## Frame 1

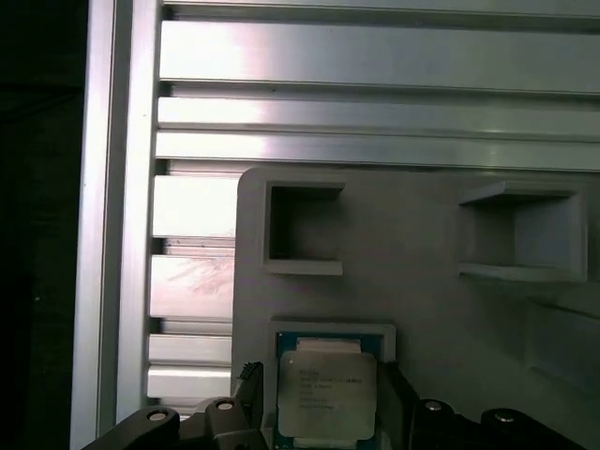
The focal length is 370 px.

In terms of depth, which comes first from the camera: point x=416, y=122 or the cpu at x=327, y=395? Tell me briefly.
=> Pretty sure it's the cpu at x=327, y=395.
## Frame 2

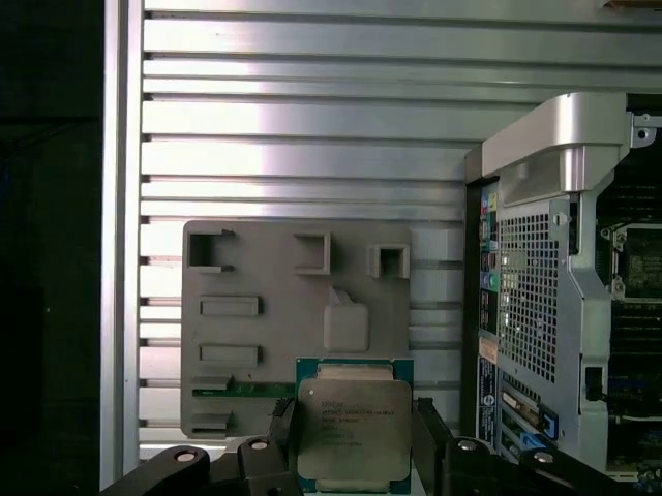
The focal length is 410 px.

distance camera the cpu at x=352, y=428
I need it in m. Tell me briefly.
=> About 0.151m from the camera.
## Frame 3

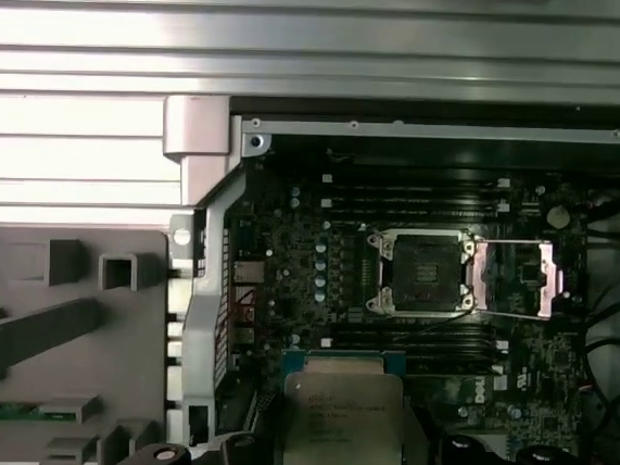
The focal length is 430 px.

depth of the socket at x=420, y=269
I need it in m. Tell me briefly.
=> It's 0.365m away.
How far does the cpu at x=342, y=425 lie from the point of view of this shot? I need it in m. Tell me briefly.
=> 0.151m, roughly.
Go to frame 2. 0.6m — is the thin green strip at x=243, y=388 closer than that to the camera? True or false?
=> True
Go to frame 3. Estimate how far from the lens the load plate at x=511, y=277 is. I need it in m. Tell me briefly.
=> It's roughly 0.367m from the lens.
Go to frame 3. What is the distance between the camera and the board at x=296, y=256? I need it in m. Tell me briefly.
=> Close to 0.366m.
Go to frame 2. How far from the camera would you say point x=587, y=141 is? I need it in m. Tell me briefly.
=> 0.230m or so.
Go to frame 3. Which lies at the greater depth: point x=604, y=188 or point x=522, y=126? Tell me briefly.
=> Point x=604, y=188 sits farther back.
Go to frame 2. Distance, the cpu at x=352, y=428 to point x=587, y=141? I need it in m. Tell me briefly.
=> Roughly 0.204m.
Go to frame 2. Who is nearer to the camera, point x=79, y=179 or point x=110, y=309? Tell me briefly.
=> Point x=110, y=309 is in front.
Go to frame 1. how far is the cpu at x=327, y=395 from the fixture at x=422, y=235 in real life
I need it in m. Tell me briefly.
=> 0.085m
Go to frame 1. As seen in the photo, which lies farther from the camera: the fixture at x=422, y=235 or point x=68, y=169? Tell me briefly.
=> Point x=68, y=169, by depth.
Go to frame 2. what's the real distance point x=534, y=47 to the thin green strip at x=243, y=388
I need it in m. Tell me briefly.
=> Around 0.431m.
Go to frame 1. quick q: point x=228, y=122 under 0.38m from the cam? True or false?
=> True
